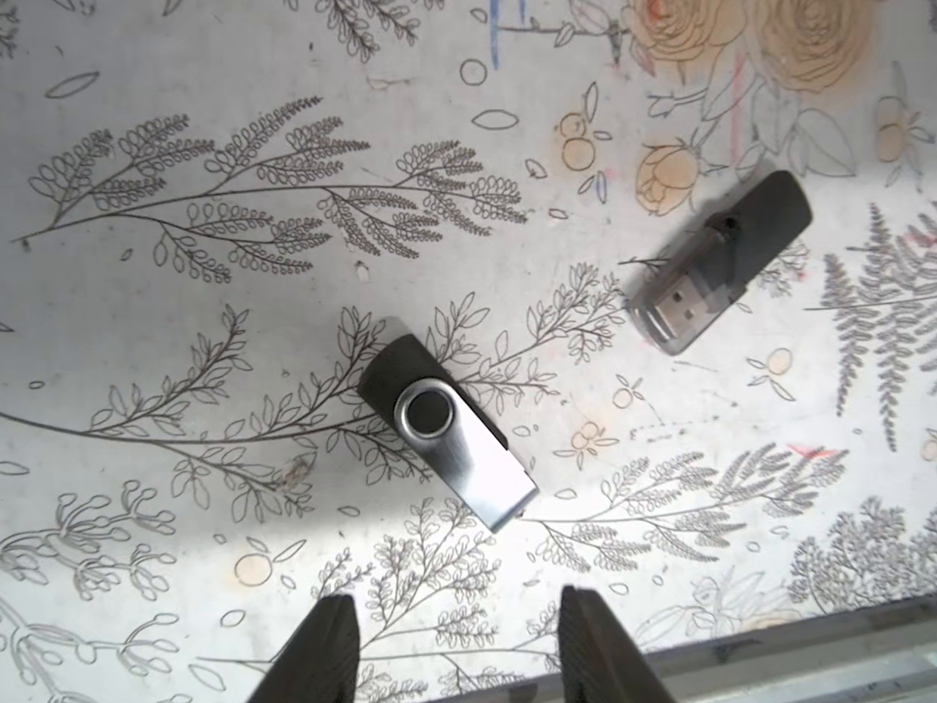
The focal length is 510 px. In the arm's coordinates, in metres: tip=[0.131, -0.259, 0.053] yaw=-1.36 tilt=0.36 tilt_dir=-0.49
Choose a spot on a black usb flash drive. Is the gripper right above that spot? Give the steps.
Black usb flash drive: at (442, 432)
Spot straight below the gripper: (408, 490)
Gap right in the picture ~ 0.008 m
Gap up in the picture ~ 0.017 m
Picture right, in the arm's axes = (cos(yaw), sin(yaw)) = (cos(-1.36), sin(-1.36)) = (0.209, -0.978)
Picture up, in the arm's axes = (-sin(yaw), cos(yaw)) = (0.978, 0.209)
Move = gap right * picture right + gap up * picture up = 0.008 * (0.209, -0.978) + 0.017 * (0.978, 0.209) = (0.018, -0.004) m
Goal = tip + move = (0.131, -0.259) + (0.018, -0.004) = (0.149, -0.263) m
Distance to move = sqrt(0.018**2 + (-0.004)**2) = 0.018 m
Lined up (within 0.02 m)? 0.018 < 0.02, so yes
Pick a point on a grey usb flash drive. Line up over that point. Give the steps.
Grey usb flash drive: at (722, 260)
Spot straight below the gripper: (408, 490)
Gap right in the picture ~ 0.083 m
Gap up in the picture ~ 0.056 m
Picture right, in the arm's axes = (cos(yaw), sin(yaw)) = (cos(-1.36), sin(-1.36)) = (0.209, -0.978)
Picture up, in the arm's axes = (-sin(yaw), cos(yaw)) = (0.978, 0.209)
Move = gap right * picture right + gap up * picture up = 0.083 * (0.209, -0.978) + 0.056 * (0.978, 0.209) = (0.072, -0.069) m
Goal = tip + move = (0.131, -0.259) + (0.072, -0.069) = (0.203, -0.328) m
Distance to move = sqrt(0.072**2 + (-0.069)**2) = 0.100 m
Lined up to begin with (within 0.02 m)? 0.100 >= 0.02, so no
